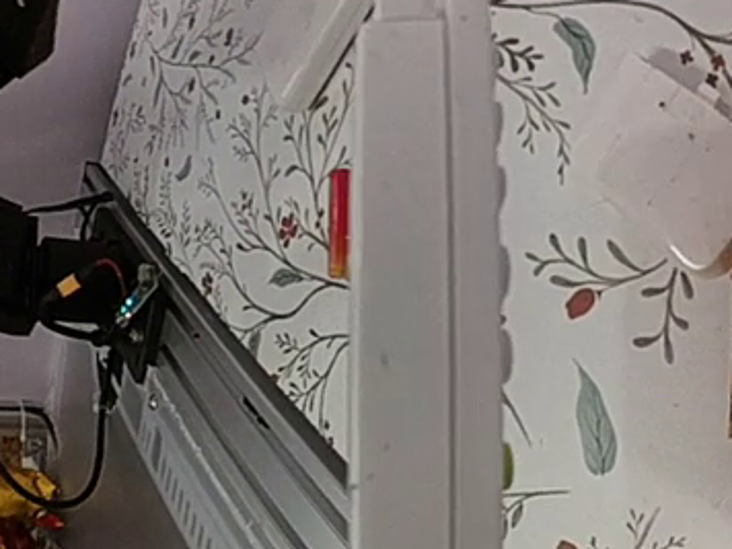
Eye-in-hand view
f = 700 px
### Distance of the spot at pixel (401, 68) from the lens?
~73 millimetres

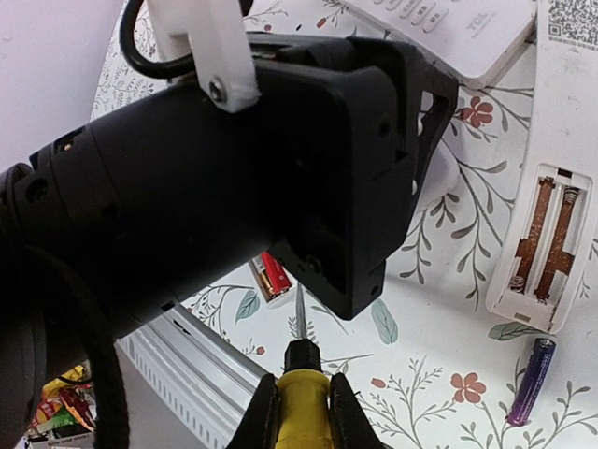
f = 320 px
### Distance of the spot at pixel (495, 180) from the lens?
~123 millimetres

